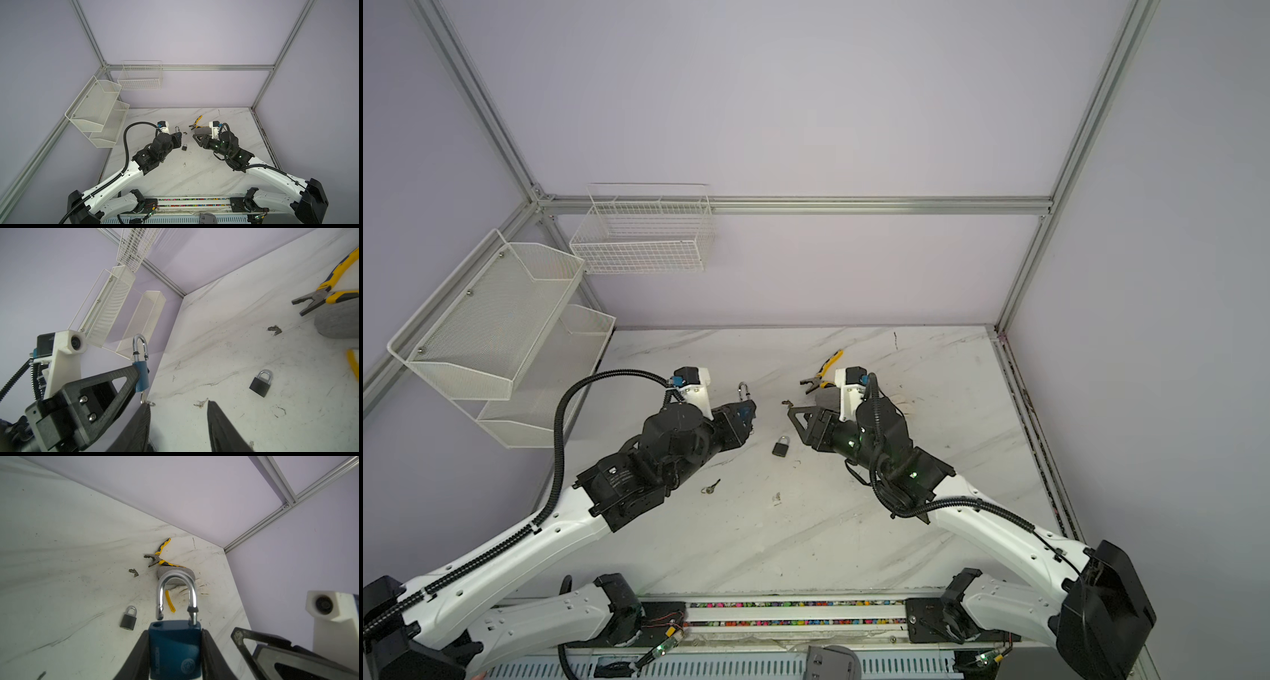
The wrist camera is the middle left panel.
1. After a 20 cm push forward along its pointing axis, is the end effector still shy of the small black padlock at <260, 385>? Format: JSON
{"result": false}
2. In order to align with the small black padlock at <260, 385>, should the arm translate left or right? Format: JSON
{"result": "right"}
